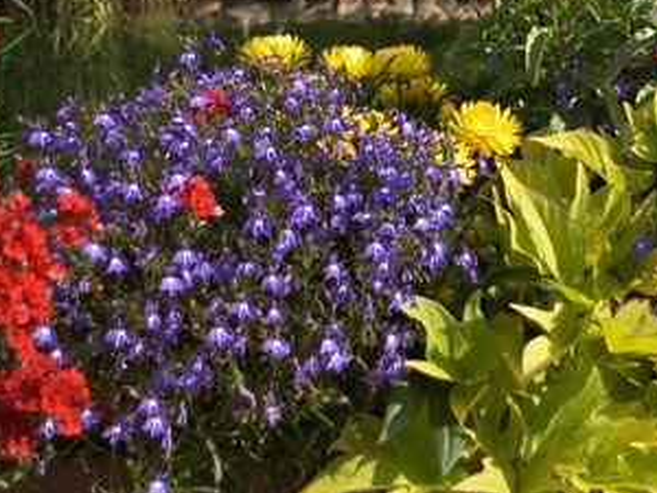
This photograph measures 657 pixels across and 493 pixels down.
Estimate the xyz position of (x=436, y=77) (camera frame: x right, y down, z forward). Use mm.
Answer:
(214, -333, 2774)

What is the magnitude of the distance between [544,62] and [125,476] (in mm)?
1094

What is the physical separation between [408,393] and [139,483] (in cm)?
38

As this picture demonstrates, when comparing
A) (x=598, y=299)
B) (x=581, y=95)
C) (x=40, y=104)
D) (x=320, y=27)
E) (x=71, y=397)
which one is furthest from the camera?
(x=320, y=27)

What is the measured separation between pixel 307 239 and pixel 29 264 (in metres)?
0.43

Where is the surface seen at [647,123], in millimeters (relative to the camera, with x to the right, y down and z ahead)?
(514, -197, 2253)

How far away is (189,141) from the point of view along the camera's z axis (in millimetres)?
2070

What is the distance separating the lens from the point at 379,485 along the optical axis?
6.20 feet

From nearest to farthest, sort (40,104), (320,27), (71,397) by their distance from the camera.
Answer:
(71,397) → (40,104) → (320,27)

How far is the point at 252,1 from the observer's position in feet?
31.5

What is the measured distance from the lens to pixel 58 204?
1840mm

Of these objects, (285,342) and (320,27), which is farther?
(320,27)

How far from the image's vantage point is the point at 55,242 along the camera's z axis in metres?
1.87

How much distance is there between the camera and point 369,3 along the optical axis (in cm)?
977

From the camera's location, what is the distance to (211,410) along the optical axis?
1.94m

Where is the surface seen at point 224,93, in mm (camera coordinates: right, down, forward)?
(-166, -244, 2247)

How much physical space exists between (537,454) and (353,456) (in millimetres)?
250

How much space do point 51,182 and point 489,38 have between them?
99cm

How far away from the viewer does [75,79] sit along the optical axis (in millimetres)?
5892

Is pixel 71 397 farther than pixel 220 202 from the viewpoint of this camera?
No

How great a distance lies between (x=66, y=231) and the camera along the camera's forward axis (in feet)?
5.70

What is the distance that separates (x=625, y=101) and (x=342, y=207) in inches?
27.6

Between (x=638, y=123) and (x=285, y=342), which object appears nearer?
(x=285, y=342)
